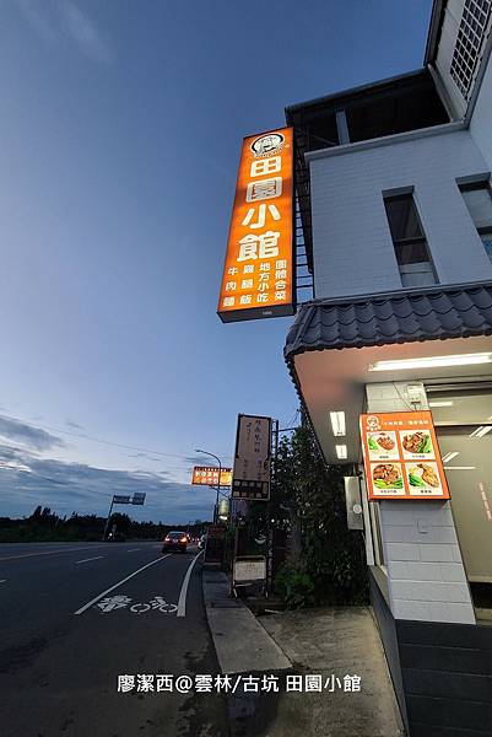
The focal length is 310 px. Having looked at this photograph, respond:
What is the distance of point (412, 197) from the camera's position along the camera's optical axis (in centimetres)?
564

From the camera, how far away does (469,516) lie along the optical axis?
4930mm

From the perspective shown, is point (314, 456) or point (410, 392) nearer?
point (410, 392)

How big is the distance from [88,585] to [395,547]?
1011 centimetres

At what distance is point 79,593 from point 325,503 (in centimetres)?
710

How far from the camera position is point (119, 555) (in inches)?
762

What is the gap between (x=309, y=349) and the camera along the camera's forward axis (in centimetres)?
342

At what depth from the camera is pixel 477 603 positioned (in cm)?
403

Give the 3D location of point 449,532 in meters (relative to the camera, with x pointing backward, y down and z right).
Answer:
(-3.27, 1.74, 2.17)

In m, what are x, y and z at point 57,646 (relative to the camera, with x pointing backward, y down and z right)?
(-4.82, 4.36, -2.96)

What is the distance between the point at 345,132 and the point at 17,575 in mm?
16311

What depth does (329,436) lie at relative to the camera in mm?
6770

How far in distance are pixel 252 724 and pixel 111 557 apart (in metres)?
18.7

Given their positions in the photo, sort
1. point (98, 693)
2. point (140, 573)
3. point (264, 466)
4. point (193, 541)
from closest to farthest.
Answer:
point (98, 693), point (264, 466), point (140, 573), point (193, 541)

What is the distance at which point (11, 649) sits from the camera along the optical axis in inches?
184

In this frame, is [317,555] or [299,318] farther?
[317,555]

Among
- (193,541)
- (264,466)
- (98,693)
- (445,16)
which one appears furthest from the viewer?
(193,541)

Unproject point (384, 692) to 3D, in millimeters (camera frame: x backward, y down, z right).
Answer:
(-3498, 3682, 1579)

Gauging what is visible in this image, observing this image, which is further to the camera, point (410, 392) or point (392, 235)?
point (392, 235)

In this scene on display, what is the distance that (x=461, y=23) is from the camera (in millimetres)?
6168

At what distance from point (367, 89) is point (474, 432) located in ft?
28.9

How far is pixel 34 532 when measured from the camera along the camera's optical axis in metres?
34.2

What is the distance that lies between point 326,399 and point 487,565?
3.18m
